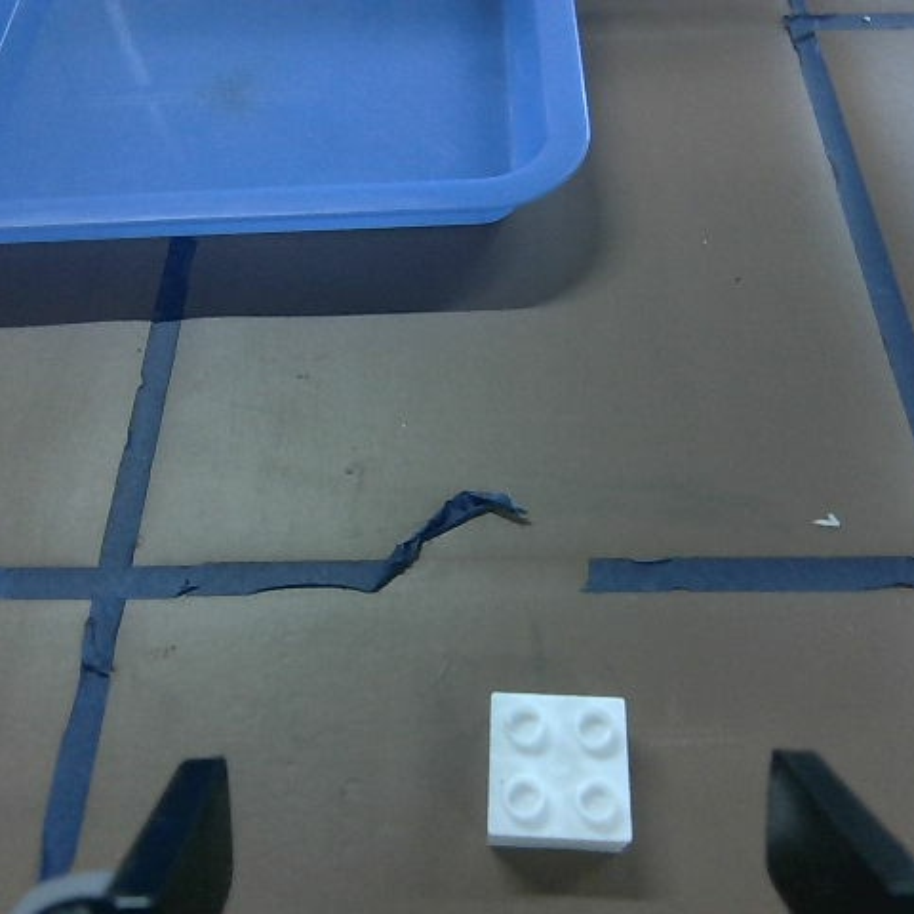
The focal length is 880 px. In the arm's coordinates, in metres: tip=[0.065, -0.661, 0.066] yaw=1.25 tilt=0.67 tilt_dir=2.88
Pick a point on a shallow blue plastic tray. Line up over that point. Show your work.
Shallow blue plastic tray: pixel (12, 119)
Going straight down, the gripper lands at: (494, 826)
Gap right in the image ≈ -0.183 m
Gap up in the image ≈ 0.273 m
Image right, in the arm's axes = (cos(yaw), sin(yaw)) = (cos(1.25), sin(1.25)) = (0.315, 0.949)
Image up, in the arm's axes = (-sin(yaw), cos(yaw)) = (-0.949, 0.315)
Move = gap right · image right + gap up · image up = -0.183 · (0.315, 0.949) + 0.273 · (-0.949, 0.315) = (-0.317, -0.088) m
Goal = tip + move = (0.065, -0.661) + (-0.317, -0.088) = (-0.252, -0.749) m
Length of the move = √((-0.317)² + (-0.088)²) = 0.329 m
Lined up already (within 0.02 m)? 0.329 ≥ 0.02, so no
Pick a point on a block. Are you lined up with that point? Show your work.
Block: pixel (558, 747)
Going straight down, the gripper lands at: (494, 826)
Gap right in the image ≈ 0.016 m
Gap up in the image ≈ 0.016 m
Image right, in the arm's axes = (cos(yaw), sin(yaw)) = (cos(1.25), sin(1.25)) = (0.315, 0.949)
Image up, in the arm's axes = (-sin(yaw), cos(yaw)) = (-0.949, 0.315)
Move = gap right · image right + gap up · image up = 0.016 · (0.315, 0.949) + 0.016 · (-0.949, 0.315) = (-0.010, 0.020) m
Goal = tip + move = (0.065, -0.661) + (-0.010, 0.020) = (0.055, -0.641) m
Length of the move = √((-0.010)² + 0.020²) = 0.022 m
Lined up (within 0.02 m)? 0.022 ≥ 0.02, so no
